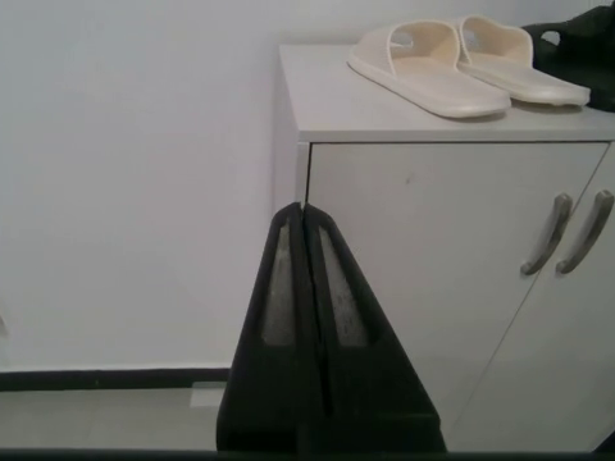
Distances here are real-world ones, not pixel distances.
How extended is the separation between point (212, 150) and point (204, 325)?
0.32m

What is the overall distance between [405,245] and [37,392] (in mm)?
757

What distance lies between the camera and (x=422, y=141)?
0.29 meters

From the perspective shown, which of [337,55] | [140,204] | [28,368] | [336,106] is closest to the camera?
[336,106]

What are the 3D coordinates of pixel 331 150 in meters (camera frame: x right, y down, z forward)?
(0.014, -0.053, 0.279)

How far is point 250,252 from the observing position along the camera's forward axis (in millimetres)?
611

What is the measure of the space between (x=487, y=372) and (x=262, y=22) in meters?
0.45

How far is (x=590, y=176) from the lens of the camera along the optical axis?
330mm

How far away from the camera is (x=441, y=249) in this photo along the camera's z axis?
349 mm

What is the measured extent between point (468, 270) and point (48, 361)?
0.71 m

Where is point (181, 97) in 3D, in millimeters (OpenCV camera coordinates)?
(-147, -154, 474)

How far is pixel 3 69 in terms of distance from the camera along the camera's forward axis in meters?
0.43

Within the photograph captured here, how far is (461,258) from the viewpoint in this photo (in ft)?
1.18

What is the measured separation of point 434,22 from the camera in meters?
0.35

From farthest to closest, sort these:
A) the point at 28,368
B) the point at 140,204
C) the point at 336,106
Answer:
the point at 28,368
the point at 140,204
the point at 336,106

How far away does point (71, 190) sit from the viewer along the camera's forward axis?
516 millimetres

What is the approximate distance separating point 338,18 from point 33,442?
0.81m

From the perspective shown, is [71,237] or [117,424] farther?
[117,424]

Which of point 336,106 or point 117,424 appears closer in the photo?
point 336,106

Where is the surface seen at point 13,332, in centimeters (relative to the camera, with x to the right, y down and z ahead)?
(-48.8, 16.9, 64.4)

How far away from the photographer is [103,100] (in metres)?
0.46

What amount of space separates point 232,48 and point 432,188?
0.28 meters

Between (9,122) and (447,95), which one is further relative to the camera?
(9,122)
